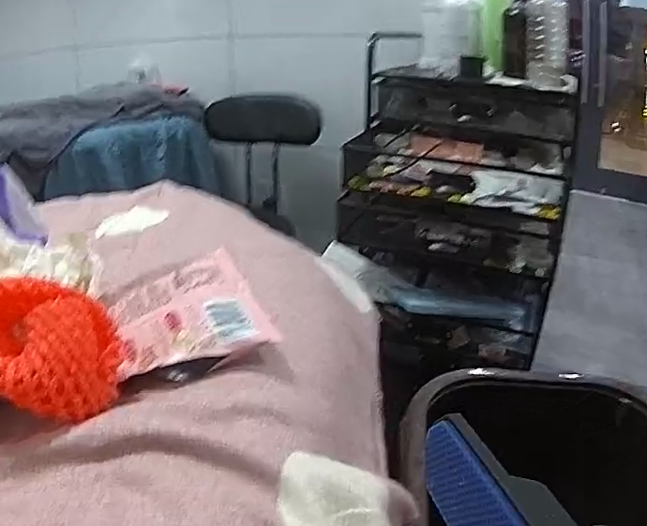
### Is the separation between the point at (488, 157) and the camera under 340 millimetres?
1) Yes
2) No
2

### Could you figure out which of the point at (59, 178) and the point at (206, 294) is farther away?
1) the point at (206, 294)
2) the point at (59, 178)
2

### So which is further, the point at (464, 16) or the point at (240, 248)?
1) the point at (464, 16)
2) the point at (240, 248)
1

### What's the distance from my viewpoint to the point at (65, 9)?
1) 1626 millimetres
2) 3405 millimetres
1

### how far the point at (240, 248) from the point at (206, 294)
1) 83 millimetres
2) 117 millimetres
2

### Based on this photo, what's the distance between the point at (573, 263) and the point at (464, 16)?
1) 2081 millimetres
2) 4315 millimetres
1

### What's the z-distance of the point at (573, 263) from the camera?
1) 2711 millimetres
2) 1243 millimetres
1

